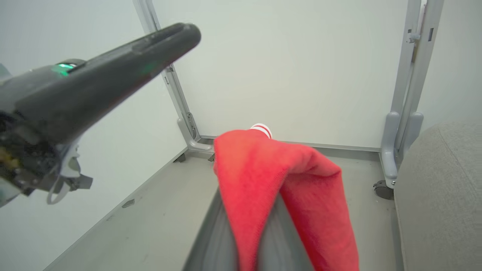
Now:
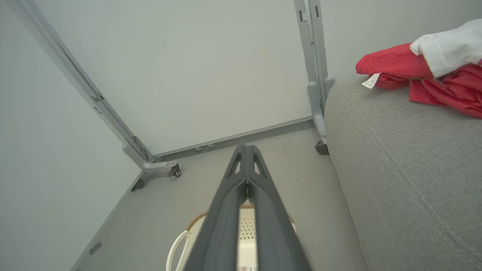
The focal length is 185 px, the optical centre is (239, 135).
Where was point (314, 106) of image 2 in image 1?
[387, 140]
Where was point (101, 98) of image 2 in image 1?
[172, 69]
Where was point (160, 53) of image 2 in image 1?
[238, 41]
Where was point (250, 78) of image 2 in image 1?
[323, 89]
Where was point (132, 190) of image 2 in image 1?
[174, 162]
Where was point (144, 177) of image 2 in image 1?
[186, 153]
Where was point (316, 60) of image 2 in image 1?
[409, 89]
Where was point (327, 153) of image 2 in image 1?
[388, 198]
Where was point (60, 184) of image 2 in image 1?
[118, 139]
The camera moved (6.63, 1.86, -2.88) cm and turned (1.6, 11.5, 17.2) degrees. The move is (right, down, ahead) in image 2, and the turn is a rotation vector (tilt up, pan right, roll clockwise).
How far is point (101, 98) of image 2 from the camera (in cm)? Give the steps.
In image 1: (172, 69)
Lens distortion: small
Without the rotation = (172, 69) rotated by (-1.6, -11.5, -17.2) degrees = (109, 99)
Parallax in x = 109 - 101 = 8 px, too small to triangulate
Depth ~ 90.4 cm
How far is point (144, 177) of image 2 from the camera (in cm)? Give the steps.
In image 1: (186, 153)
Lens distortion: small
Without the rotation = (186, 153) rotated by (-1.6, -11.5, -17.2) degrees = (152, 182)
Parallax in x = 152 - 144 = 8 px, too small to triangulate
Depth ~ 106.1 cm
